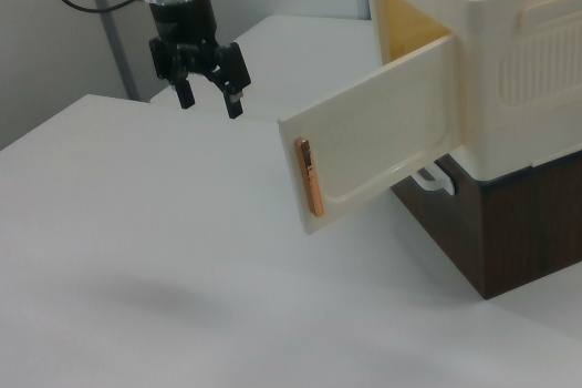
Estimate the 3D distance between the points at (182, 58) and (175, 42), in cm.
4.0
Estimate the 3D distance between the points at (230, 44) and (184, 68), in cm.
9.1
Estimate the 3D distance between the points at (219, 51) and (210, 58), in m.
0.03
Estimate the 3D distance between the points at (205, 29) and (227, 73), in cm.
6.2
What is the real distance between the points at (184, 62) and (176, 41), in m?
0.06
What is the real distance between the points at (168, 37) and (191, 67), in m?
0.06
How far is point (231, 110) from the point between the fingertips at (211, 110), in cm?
5.2
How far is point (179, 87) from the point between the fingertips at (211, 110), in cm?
5.5
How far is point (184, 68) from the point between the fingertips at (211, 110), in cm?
7.0
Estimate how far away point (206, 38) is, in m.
0.86
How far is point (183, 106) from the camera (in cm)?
95.5
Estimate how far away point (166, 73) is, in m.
0.94
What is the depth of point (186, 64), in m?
0.90
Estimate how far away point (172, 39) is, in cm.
84.9
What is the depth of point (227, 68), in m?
0.86
